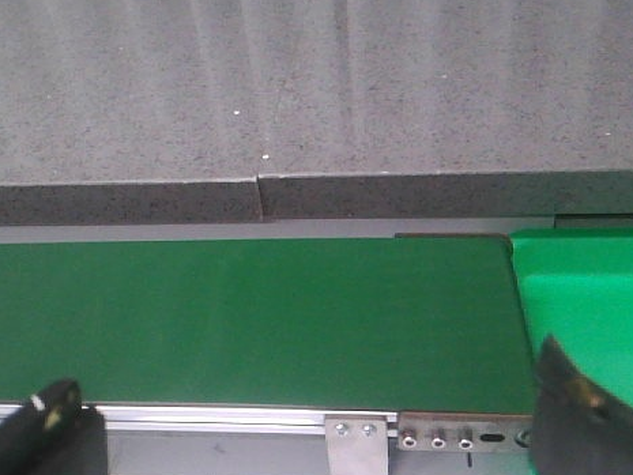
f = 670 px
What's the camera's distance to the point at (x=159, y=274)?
approximately 46.2 cm
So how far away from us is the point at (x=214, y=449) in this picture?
approximately 43.1 cm
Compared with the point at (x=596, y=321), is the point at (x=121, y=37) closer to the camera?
no
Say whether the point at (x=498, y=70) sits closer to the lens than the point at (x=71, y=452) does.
no
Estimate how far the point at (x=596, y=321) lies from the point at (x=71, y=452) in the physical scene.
approximately 45.6 cm
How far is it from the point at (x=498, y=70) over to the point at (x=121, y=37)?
approximately 42.5 cm
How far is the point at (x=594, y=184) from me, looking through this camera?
approximately 48.5 cm
